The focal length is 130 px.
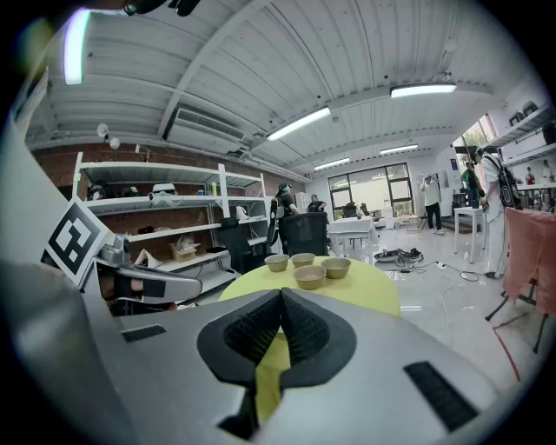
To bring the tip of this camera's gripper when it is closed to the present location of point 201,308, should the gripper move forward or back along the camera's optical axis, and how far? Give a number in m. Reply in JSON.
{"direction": "back", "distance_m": 0.044}

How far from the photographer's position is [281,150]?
11.618 feet

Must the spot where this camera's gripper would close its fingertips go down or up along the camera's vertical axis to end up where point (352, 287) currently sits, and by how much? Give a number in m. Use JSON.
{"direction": "down", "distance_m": 0.149}

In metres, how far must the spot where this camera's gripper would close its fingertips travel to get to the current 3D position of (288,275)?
0.466

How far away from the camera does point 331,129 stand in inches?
105.71

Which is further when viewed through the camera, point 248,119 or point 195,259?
point 248,119

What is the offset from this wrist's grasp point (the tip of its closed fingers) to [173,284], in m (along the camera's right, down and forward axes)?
(-0.115, 0.014, 0.009)

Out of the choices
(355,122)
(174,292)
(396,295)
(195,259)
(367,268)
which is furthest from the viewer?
(355,122)

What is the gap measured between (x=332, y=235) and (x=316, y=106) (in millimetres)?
2385

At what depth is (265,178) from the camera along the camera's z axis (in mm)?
3814

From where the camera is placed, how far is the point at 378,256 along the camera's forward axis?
1.962m

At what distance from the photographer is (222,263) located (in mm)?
2402

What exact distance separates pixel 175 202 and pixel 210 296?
1.490m

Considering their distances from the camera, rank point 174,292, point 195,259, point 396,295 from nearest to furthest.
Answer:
1. point 174,292
2. point 396,295
3. point 195,259

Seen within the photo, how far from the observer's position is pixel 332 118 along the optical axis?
2.274 metres

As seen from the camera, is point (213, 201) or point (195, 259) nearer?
point (195, 259)

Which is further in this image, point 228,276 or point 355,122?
point 355,122

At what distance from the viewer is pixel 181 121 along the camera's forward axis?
1.431 m

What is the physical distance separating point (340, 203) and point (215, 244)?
15.823 ft

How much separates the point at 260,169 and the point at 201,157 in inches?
66.36

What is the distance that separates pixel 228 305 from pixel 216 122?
2646mm

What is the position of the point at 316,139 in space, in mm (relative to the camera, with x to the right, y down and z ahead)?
(929, -2285, 3103)

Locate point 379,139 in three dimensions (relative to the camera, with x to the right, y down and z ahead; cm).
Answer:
(278.5, -244.7, 286.4)

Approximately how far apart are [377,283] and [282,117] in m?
2.978

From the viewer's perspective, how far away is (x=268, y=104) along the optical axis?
1809mm

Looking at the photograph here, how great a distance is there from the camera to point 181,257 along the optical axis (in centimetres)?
143.4

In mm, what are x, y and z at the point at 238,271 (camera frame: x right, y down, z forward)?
(-569, 614, 1627)
